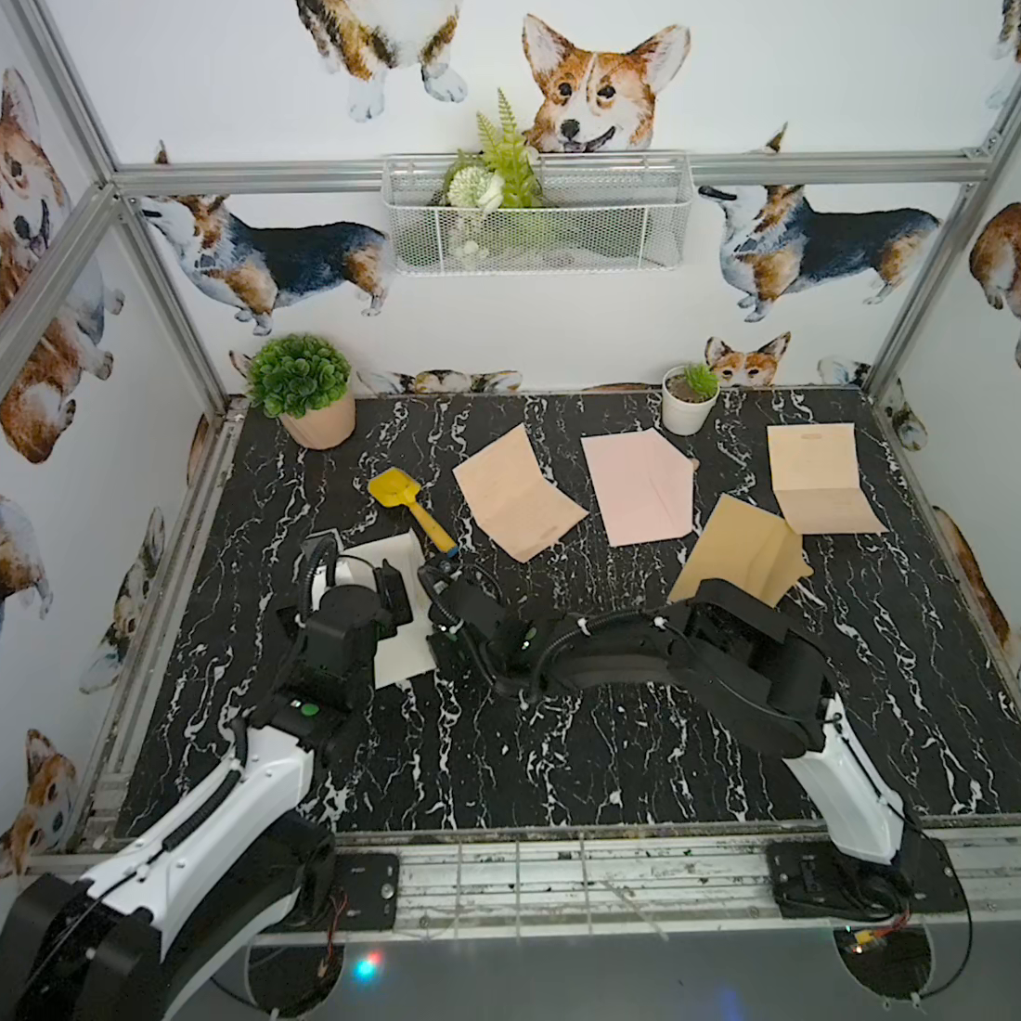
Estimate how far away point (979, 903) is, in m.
0.75
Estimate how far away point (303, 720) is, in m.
0.61
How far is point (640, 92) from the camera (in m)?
0.89
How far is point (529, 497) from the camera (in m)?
1.11
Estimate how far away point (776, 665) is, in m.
0.55
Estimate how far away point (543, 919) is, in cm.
74.1
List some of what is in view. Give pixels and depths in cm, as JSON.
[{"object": "pink lined letter paper", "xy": [502, 484], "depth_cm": 106.6}, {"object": "pink envelope", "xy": [643, 487], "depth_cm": 110.8}, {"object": "green plant in terracotta pot", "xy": [301, 381], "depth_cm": 103.8}, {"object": "yellow toy shovel", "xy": [394, 487], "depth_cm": 108.5}, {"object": "fern and white flower", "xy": [497, 176], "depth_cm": 83.2}, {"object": "small plant in white pot", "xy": [690, 391], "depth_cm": 112.4}]
